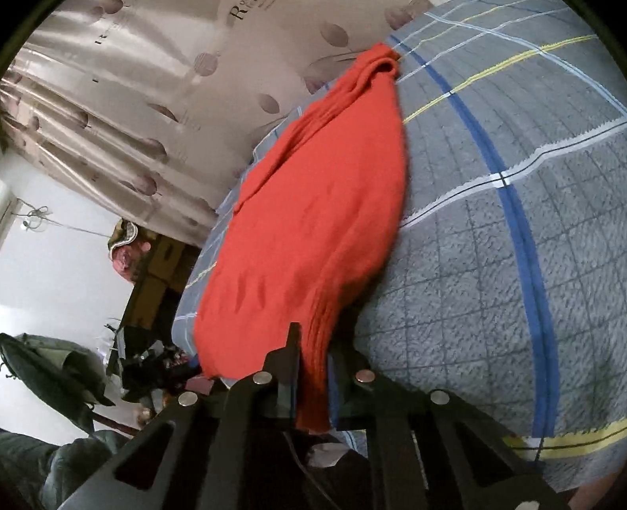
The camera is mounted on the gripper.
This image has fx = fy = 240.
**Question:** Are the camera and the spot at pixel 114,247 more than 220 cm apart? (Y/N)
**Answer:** N

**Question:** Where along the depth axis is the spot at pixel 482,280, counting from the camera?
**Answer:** 7.6 cm

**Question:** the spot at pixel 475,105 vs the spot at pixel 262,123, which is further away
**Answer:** the spot at pixel 262,123

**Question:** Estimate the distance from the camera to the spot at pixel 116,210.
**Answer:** 99.0 cm

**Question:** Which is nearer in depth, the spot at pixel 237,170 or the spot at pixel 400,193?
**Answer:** the spot at pixel 400,193

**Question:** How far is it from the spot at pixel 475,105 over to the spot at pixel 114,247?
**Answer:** 156.6 cm

